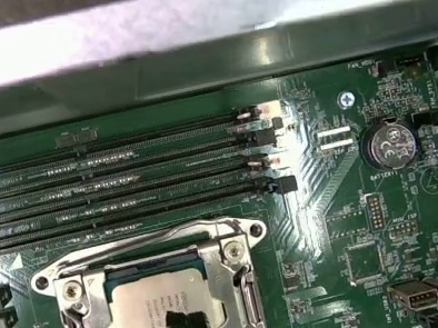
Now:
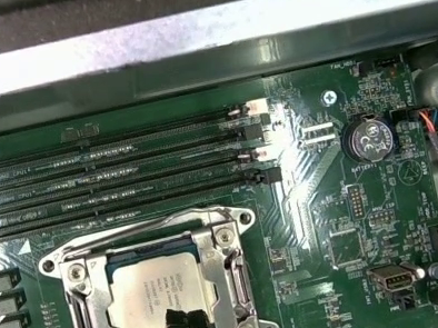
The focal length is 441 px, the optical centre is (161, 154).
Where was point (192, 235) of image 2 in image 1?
[199, 249]
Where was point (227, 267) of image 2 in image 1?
[236, 284]
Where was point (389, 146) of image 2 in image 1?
[412, 152]
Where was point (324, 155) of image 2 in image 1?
[341, 161]
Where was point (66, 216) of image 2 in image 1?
[61, 228]
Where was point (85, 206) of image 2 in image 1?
[81, 217]
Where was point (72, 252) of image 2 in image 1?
[68, 268]
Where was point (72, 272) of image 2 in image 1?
[68, 290]
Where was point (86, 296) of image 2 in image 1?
[82, 316]
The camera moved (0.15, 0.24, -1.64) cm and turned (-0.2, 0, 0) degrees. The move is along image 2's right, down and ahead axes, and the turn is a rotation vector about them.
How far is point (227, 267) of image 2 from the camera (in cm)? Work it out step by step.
In image 1: (236, 284)
Lens distortion: small
Without the rotation = (236, 284) rotated by (0.2, 0, 0) degrees = (236, 282)
Shift in y = 282 − 267 = 15 px
Pixels from centre = 282 − 154 = 128 px
Depth = (focal length × move down − pixels from centre × move ahead) ÷ shift = (441 × 0.24 − 128 × (-1.64)) ÷ 15 = (105.84 − (-209.92)) ÷ 15 = 315.76 ÷ 15 = 21.1 cm
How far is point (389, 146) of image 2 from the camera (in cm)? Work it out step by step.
In image 1: (412, 152)
Lens distortion: small
Without the rotation = (412, 152) rotated by (0.2, 0, 0) degrees = (412, 150)
Shift in x = 412 − 389 = 23 px
Pixels from centre = 412 − 161 = 251 px
Depth = (focal length × move right − pixels from centre × move ahead) ÷ shift = (441 × 0.15 − 251 × (-1.64)) ÷ 23 = (66.15 − (-411.64)) ÷ 23 = 477.79 ÷ 23 = 20.8 cm
